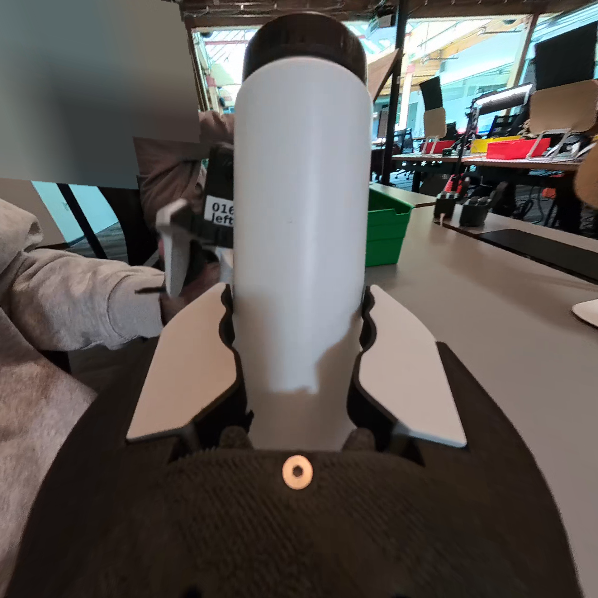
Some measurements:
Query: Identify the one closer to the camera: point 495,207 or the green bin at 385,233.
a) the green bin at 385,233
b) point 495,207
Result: a
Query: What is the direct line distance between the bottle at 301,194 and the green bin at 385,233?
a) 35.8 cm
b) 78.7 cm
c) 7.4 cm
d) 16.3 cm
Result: a
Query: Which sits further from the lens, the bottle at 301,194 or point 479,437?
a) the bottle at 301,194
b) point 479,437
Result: a
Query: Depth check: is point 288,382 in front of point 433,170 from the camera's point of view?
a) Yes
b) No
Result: a
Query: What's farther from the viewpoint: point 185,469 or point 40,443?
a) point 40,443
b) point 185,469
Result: a
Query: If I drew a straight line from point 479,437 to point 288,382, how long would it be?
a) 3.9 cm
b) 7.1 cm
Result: b
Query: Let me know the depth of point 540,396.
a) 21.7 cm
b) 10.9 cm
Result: a
